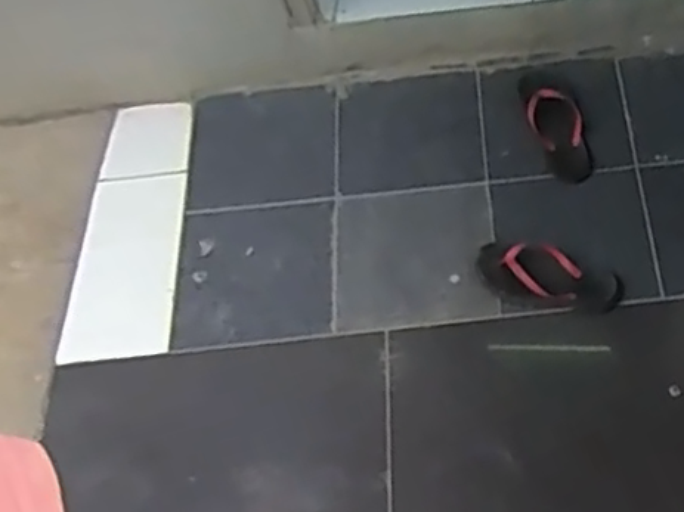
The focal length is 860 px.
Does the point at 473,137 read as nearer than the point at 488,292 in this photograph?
No

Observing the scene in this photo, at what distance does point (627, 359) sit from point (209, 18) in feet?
3.492

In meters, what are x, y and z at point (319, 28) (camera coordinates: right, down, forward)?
(-0.035, -0.463, 1.823)

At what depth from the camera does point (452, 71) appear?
1.828 meters

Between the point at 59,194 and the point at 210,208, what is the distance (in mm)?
327

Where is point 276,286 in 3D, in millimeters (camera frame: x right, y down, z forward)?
(-110, 58, 1664)

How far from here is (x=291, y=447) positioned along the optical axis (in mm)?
1493

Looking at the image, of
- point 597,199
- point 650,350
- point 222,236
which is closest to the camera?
point 650,350

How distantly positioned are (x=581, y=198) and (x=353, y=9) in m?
0.608

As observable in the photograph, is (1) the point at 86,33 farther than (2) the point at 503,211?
Yes

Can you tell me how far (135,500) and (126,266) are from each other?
460 mm

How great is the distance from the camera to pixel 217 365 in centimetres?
161.9

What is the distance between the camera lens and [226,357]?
1623 millimetres

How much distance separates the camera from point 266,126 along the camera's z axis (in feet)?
6.103

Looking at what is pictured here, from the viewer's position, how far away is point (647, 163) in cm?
159.8

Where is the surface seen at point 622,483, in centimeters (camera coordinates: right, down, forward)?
(46.2, 38.0, 136.2)

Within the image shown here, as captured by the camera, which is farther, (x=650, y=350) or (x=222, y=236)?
(x=222, y=236)

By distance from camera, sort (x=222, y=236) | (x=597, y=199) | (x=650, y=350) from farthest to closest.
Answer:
(x=222, y=236), (x=597, y=199), (x=650, y=350)

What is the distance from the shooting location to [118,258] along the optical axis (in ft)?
5.796

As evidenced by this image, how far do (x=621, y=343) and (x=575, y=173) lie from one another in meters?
0.368

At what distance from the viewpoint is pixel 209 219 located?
1.787 meters

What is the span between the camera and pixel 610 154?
1.617 metres

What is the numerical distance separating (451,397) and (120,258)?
69.0cm
